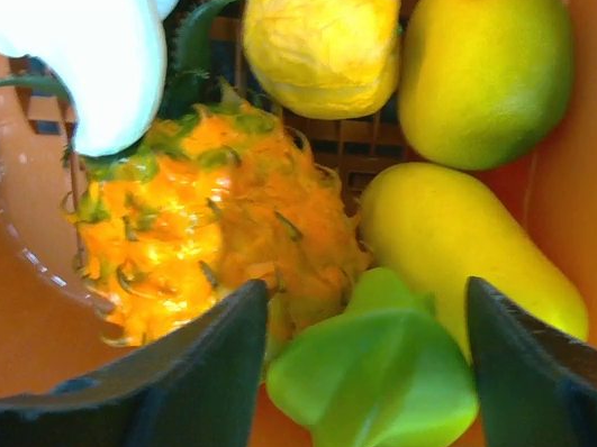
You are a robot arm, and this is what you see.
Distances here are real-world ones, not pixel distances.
- direct distance the spot at pixel (218, 282)–the spot at pixel (90, 197): 0.051 m.
- farther from lens, the spot at pixel (20, 105) or the spot at pixel (90, 197): The spot at pixel (20, 105).
- camera-to-spot at pixel (218, 282) distance: 0.152 m.
- the spot at pixel (400, 307) distance from the spot at pixel (89, 16): 0.122 m.
- camera range to the spot at pixel (224, 173): 0.159 m.
- nearest pick (the spot at pixel (400, 307), the spot at pixel (89, 16)): The spot at pixel (400, 307).
- the spot at pixel (224, 173) to the spot at pixel (20, 105) dist: 0.129 m.
